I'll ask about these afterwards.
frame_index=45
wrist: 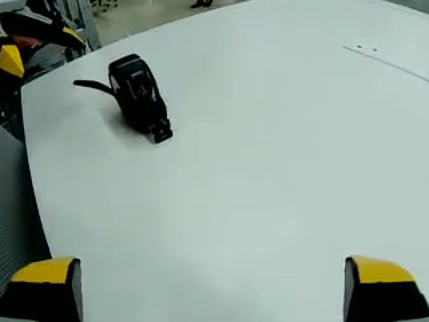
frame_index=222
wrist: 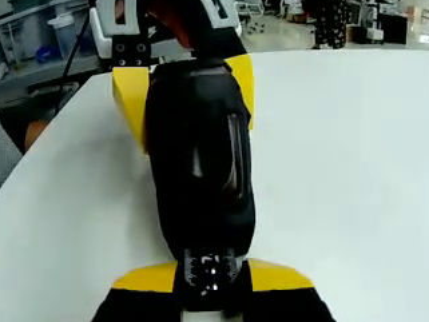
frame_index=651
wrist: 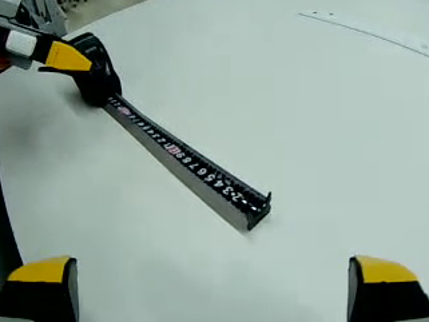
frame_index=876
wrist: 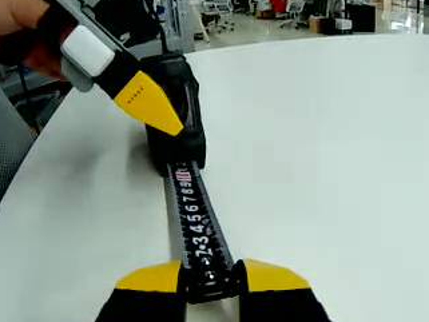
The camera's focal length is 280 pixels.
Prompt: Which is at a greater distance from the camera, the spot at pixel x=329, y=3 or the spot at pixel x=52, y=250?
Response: the spot at pixel x=329, y=3

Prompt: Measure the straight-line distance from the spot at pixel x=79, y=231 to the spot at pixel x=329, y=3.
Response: ~4.730 m

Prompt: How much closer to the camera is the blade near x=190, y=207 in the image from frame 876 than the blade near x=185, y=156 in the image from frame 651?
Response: 0.078 m

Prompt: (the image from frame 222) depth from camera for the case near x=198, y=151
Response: ~0.118 m

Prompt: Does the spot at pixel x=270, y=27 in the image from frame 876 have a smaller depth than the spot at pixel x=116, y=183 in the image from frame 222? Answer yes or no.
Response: no

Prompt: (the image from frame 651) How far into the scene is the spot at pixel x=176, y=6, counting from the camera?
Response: ~0.600 m

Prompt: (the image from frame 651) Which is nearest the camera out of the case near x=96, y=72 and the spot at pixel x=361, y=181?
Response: the spot at pixel x=361, y=181

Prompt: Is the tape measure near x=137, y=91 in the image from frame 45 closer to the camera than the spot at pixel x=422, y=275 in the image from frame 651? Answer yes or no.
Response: no

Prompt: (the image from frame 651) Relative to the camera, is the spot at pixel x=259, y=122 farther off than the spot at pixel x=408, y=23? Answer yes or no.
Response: no

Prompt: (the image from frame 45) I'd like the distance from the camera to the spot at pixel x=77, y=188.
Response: ~0.286 m

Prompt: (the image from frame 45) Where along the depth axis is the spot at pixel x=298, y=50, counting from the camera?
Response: ~0.481 m

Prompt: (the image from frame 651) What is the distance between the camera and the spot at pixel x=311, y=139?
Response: ~0.256 m

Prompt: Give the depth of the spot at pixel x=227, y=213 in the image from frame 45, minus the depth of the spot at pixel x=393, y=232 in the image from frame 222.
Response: 0.115 m

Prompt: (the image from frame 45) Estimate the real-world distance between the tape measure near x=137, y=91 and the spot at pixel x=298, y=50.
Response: ~0.322 m

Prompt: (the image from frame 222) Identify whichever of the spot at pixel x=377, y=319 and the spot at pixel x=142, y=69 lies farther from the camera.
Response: the spot at pixel x=142, y=69

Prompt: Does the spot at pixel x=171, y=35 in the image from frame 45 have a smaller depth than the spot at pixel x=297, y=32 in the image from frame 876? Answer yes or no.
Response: yes

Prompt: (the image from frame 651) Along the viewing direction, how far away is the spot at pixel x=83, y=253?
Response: ~0.199 m

